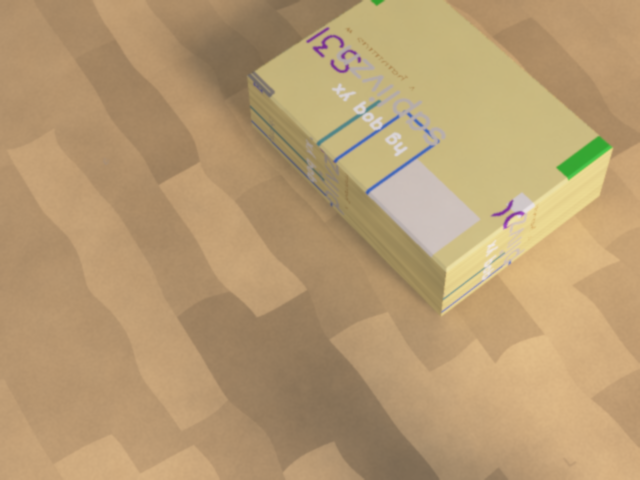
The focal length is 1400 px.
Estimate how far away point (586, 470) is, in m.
0.387
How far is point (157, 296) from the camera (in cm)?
41.8
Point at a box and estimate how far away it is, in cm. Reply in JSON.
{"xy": [428, 142], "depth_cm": 41.1}
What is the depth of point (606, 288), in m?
0.417
